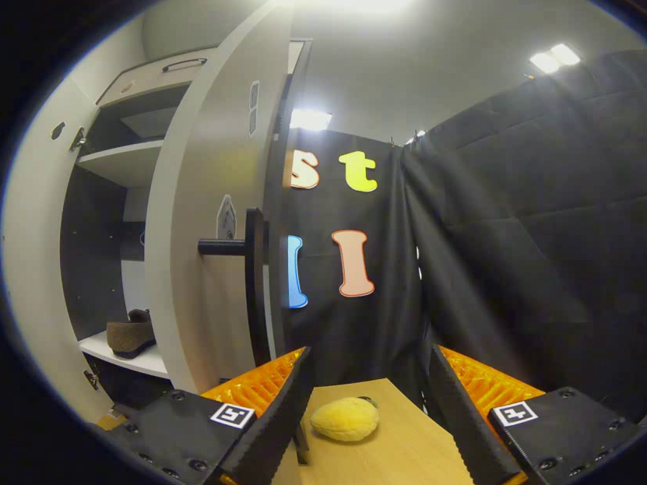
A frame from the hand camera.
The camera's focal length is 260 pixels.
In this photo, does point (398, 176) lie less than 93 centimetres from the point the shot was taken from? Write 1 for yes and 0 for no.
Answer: 0
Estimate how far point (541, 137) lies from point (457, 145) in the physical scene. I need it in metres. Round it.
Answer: 0.46
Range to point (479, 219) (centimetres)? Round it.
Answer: 79
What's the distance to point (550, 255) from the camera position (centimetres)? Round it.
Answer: 49
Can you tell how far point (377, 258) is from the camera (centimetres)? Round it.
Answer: 112
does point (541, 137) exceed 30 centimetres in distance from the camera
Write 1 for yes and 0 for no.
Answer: 1
